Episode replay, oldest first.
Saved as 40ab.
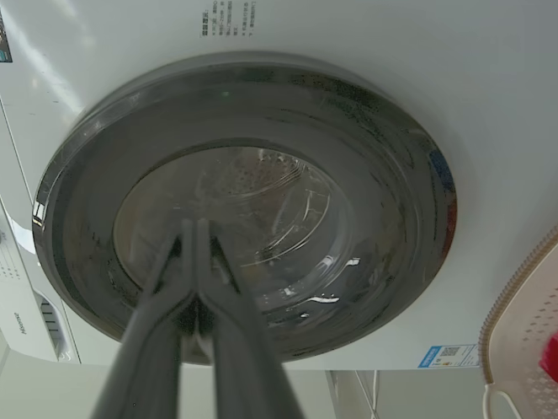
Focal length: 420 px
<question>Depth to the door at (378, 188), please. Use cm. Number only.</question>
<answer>46.4</answer>
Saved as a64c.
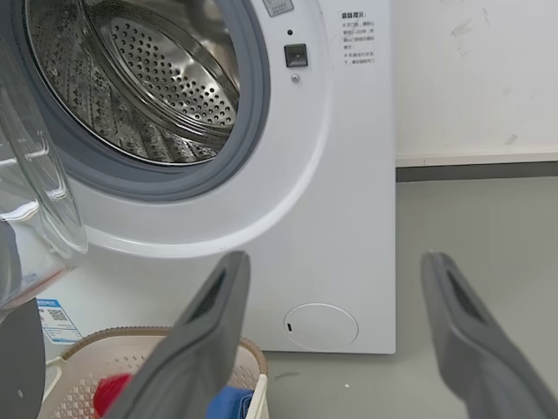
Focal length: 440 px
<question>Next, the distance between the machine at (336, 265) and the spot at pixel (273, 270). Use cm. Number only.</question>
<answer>8.6</answer>
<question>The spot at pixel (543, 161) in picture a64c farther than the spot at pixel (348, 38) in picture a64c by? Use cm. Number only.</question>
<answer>61.6</answer>
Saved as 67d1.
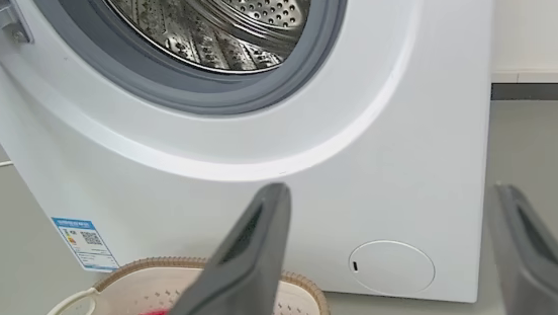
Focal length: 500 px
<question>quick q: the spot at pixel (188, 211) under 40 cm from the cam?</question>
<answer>No.</answer>
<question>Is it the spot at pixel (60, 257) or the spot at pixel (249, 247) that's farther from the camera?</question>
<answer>spot at pixel (60, 257)</answer>
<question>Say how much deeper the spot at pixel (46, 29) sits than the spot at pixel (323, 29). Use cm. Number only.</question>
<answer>11.4</answer>
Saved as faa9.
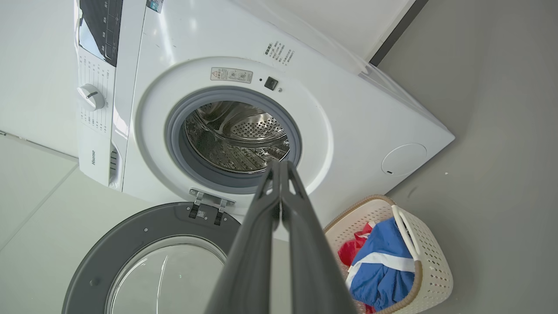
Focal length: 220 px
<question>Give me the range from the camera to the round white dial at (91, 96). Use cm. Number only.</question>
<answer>44.0</answer>
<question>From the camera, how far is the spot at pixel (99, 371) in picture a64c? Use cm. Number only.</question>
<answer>64.0</answer>
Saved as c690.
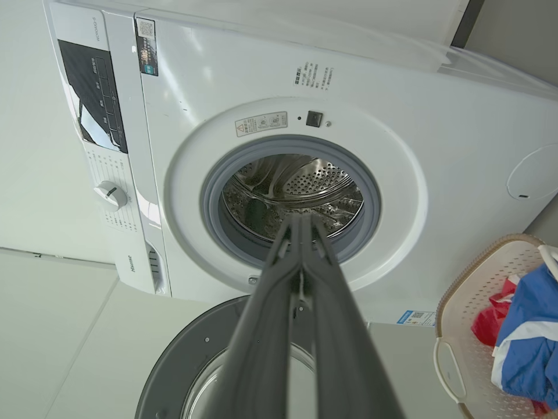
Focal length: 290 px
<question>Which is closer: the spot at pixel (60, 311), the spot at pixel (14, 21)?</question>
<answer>spot at pixel (14, 21)</answer>
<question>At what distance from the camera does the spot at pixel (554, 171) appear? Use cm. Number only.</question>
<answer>43.6</answer>
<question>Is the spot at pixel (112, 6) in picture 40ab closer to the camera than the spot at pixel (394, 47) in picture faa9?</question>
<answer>Yes.</answer>
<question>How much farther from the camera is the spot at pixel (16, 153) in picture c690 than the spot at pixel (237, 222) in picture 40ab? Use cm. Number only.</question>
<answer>50.8</answer>
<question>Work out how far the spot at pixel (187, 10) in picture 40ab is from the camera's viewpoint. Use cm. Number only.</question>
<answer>34.8</answer>
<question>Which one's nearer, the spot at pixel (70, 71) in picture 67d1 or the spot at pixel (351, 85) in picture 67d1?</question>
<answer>spot at pixel (351, 85) in picture 67d1</answer>
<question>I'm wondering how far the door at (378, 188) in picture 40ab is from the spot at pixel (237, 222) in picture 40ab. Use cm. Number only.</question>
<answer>18.8</answer>
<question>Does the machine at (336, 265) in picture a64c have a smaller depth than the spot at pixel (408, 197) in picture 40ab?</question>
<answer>No.</answer>
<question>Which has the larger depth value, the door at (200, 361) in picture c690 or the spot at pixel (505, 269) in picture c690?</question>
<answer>door at (200, 361) in picture c690</answer>
